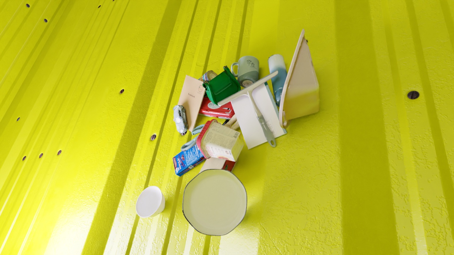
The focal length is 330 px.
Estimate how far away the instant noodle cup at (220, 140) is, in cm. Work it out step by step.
Edge pixels: (199, 134), (239, 154)
Actual size: about 14.9 cm
Size in pixels = sqrt((239 - 199)^2 + (154 - 134)^2) = 45 px
Distance = focal length * actual size / size in pixels = 330 * 14.9 / 45 = 109.3 cm
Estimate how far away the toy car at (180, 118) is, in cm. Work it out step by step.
Edge pixels: (178, 104), (182, 135)
Actual size: about 12.8 cm
Size in pixels = sqrt((182 - 178)^2 + (135 - 104)^2) = 31 px
Distance = focal length * actual size / size in pixels = 330 * 12.8 / 31 = 136.3 cm
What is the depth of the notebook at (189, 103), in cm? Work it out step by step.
Edge pixels: (202, 81), (188, 129)
Actual size: about 21.0 cm
Size in pixels = sqrt((202 - 188)^2 + (129 - 81)^2) = 50 px
Distance = focal length * actual size / size in pixels = 330 * 21.0 / 50 = 138.6 cm
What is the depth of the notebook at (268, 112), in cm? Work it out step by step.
Edge pixels: (256, 87), (276, 138)
Actual size: about 19.3 cm
Size in pixels = sqrt((276 - 256)^2 + (138 - 87)^2) = 55 px
Distance = focal length * actual size / size in pixels = 330 * 19.3 / 55 = 115.8 cm
